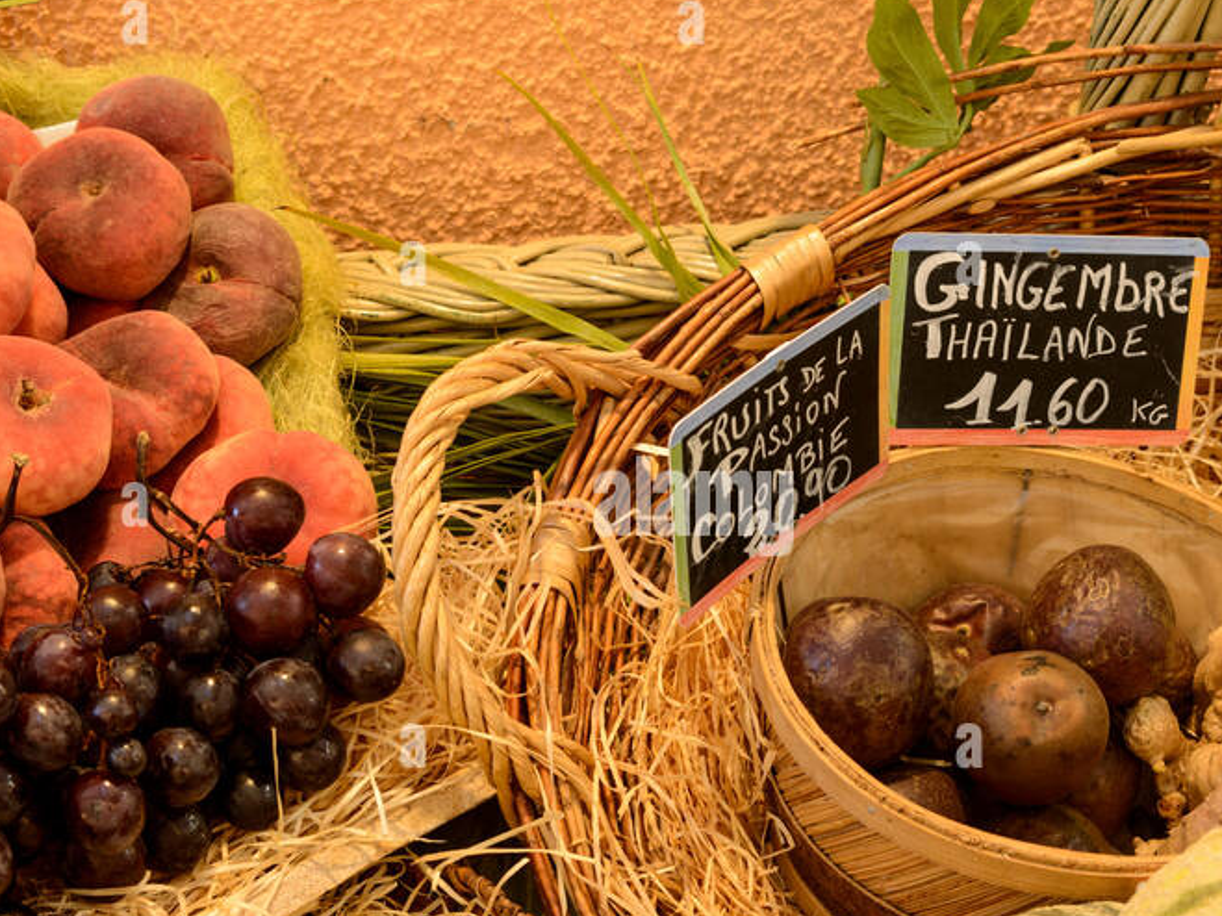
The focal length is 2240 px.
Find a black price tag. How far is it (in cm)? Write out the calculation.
Position in the image: (776, 451)
Opposite edges: (677, 596), (885, 290)
Size in the image = sqrt((885 - 677)^2 + (596 - 290)^2) = 370 px
Actual size: about 10.4 cm
Depth = focal length * actual size / size in the image = 2240 * 10.4 / 370 = 63.0 cm
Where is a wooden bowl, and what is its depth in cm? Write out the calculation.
Position in the image: (1013, 549)
Opposite edges: (790, 887), (1158, 483)
Size in the image = sqrt((1158 - 790)^2 + (887 - 483)^2) = 546 px
Actual size: about 17.2 cm
Depth = focal length * actual size / size in the image = 2240 * 17.2 / 546 = 70.6 cm
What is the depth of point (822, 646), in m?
0.65
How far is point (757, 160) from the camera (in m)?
0.95
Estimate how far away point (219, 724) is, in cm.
61.4
